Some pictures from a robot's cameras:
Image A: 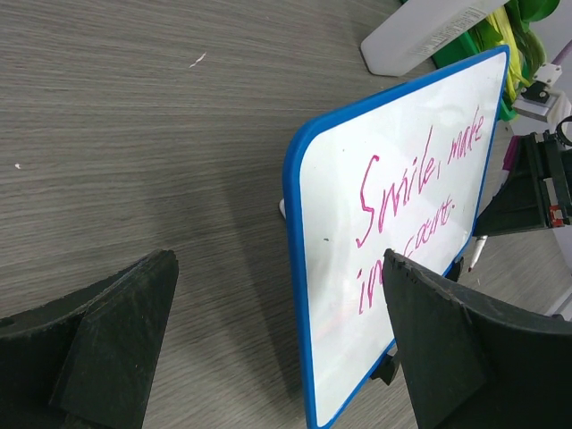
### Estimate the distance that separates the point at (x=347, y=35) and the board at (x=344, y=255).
about 36 cm

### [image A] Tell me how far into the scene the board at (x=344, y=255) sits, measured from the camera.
about 19 cm

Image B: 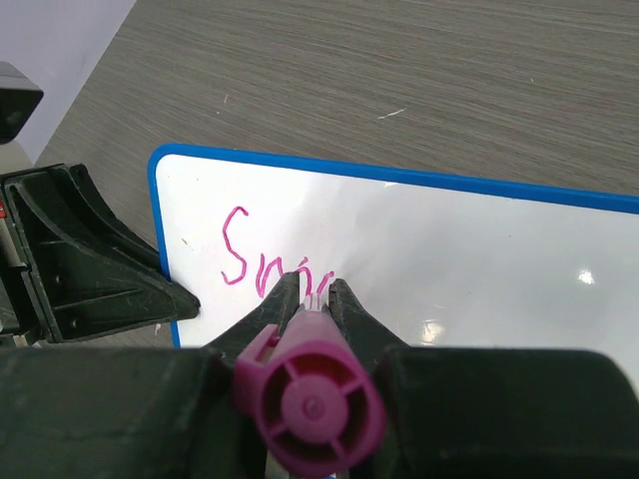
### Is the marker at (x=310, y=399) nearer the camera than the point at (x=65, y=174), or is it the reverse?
the marker at (x=310, y=399)

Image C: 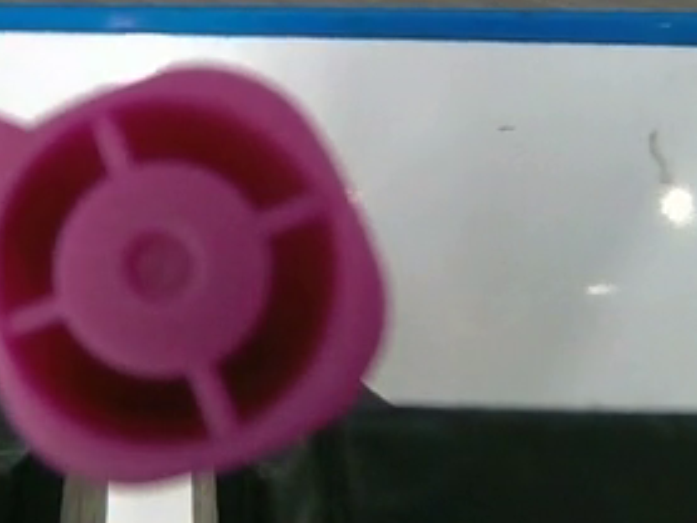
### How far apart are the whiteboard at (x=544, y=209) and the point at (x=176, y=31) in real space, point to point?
about 8 cm

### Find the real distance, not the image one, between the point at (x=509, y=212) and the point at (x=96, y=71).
about 9 cm

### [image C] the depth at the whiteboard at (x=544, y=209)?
about 19 cm

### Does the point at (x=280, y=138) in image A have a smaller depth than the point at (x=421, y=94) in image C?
no

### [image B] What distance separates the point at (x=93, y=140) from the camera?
about 48 cm

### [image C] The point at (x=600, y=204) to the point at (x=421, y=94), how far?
about 4 cm

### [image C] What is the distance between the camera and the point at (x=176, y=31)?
about 19 cm

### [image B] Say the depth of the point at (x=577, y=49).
about 30 cm

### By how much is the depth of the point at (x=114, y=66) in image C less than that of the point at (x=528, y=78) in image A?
39 cm

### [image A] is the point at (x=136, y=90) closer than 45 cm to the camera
yes

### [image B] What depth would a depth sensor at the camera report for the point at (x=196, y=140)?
about 42 cm

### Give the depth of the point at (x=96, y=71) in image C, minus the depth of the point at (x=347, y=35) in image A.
-24 cm

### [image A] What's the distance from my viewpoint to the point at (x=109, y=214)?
about 22 cm

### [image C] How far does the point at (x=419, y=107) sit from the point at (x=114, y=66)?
about 6 cm

